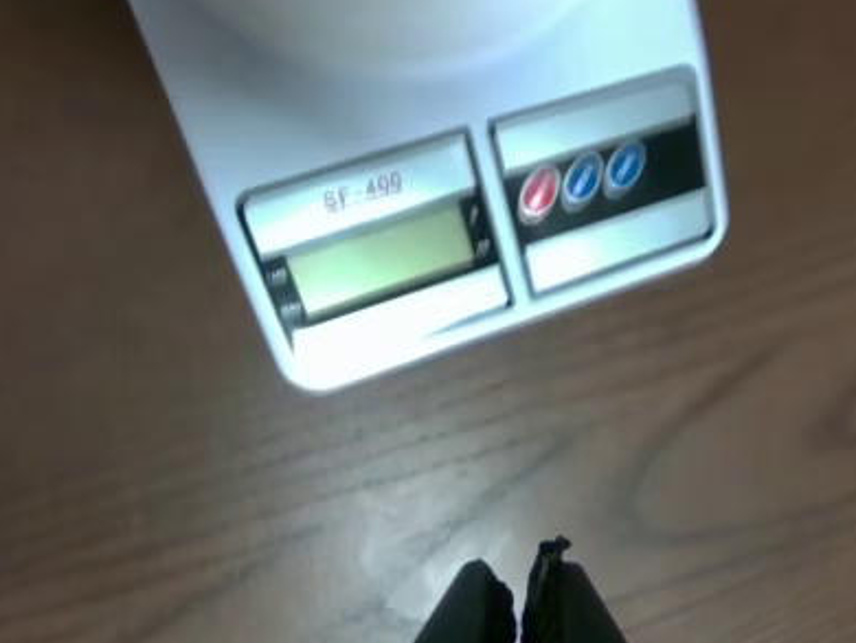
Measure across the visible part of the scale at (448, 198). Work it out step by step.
Real size ~ 15.1 cm
Opposite edges: (203, 181), (696, 14)
Size in the image = sqrt((696 - 203)**2 + (181 - 14)**2) = 521 px
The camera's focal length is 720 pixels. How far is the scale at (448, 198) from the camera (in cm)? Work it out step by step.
Distance from the camera = focal length * real size / size in the image = 720 * 15.1 / 521 = 20.9 cm
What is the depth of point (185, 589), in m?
0.228
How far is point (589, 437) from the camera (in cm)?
25.7
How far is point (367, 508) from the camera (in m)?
0.240
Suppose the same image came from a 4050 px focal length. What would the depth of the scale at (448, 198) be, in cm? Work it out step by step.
Distance from the camera = focal length * real size / size in the image = 4050 * 15.1 / 521 = 117.4 cm
